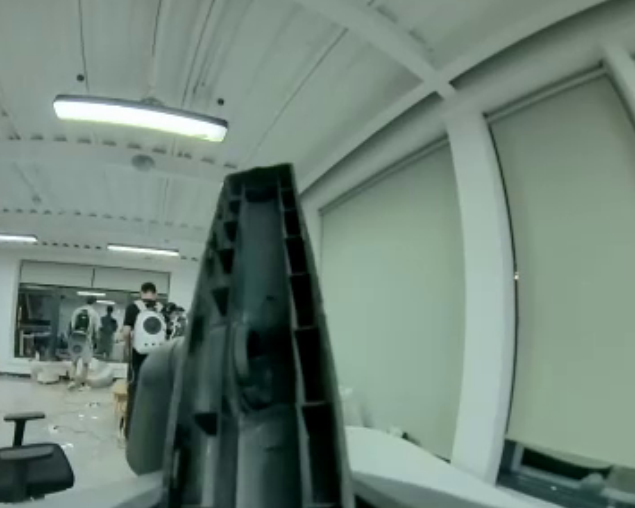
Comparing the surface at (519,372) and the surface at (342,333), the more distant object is the surface at (342,333).
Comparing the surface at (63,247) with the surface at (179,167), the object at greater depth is the surface at (63,247).
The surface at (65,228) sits 10.2 ft from the camera.
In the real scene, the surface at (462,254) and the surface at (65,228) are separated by 15.8 ft, point to point.
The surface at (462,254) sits 5.2 ft from the camera.
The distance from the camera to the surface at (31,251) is 10.3 ft.
